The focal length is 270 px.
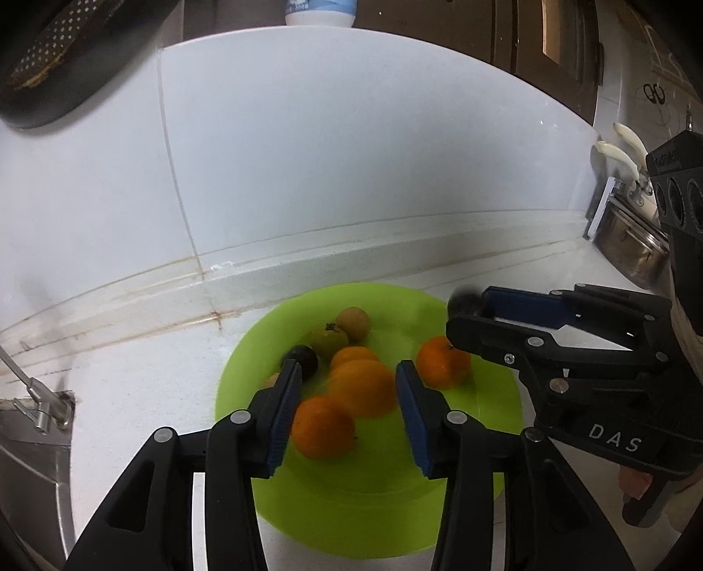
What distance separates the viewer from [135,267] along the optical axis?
0.617ft

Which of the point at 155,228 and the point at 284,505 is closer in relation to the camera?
the point at 284,505

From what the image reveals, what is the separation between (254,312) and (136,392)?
14.0cm

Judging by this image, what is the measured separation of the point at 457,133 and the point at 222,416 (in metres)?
0.31

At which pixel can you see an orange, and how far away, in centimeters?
(361, 387), 14.9 centimeters

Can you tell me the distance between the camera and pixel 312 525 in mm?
108

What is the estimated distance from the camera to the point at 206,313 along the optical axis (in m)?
0.23

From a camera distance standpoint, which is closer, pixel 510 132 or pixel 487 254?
pixel 510 132

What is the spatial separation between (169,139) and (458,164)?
0.26 metres

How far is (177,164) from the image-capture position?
0.15 metres

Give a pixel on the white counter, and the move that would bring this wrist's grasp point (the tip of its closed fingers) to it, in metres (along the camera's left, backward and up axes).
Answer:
(145,387), offset (0.176, -0.046, -0.043)

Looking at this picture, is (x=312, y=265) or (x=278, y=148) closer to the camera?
(x=278, y=148)

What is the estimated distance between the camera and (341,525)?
10.9cm

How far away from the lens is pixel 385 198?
0.24 meters

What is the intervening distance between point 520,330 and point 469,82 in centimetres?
23.8

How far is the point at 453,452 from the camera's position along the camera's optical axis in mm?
66

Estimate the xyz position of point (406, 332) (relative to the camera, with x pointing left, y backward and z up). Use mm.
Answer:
(-49, -223, -29)

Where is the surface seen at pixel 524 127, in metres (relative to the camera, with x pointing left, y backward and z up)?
(-0.214, -0.226, 0.207)

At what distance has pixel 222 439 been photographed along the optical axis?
6.7cm
